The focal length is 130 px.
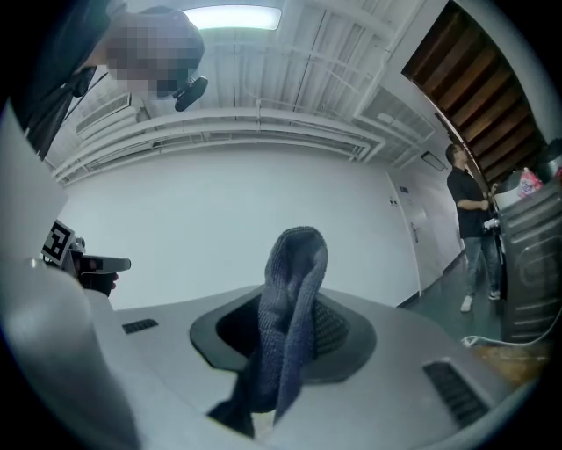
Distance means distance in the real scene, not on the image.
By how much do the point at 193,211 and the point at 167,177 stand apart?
0.605 meters

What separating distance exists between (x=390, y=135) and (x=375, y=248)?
1.741 metres

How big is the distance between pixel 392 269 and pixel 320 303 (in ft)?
6.243

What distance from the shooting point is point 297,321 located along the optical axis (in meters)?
0.074

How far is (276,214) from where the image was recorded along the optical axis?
1.270 meters

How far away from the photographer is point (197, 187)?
47.33 inches

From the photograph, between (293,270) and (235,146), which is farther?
(235,146)

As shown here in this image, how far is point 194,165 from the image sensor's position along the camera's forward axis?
128.3 centimetres

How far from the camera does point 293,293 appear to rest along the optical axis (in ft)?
0.285

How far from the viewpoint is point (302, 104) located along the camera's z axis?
1285mm

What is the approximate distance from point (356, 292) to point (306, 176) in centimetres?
138.5

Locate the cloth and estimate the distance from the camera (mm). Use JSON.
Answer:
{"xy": [291, 304], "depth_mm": 83}

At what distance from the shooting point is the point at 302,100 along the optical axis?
124.4cm

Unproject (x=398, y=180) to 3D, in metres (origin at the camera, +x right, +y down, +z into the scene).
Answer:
(2.162, -0.779, 1.973)

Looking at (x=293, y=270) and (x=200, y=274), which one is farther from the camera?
(x=200, y=274)

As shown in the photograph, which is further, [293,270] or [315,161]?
[315,161]

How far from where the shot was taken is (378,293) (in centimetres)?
119.1

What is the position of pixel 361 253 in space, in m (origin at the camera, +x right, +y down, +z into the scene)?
(0.853, 0.347, 1.309)

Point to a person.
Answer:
[470,225]
